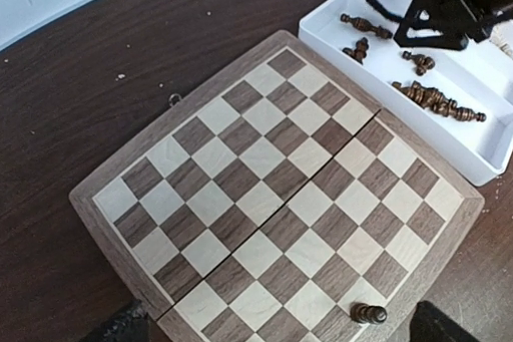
### Relative to the hand, does the white tray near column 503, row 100 fall on the left or right?
Right, judging by the image.

### How far is the board near column 276, row 204 displaced sideways from the gripper fingers?
I'd say 0.4 centimeters left.

### Test item: indicate whether the pawn near column 363, row 313 is located left or right of the gripper.
It's right for the pawn near column 363, row 313.

### Along the approach axis only, how far from the fingertips to the white tray?
Approx. 26.9 centimeters.

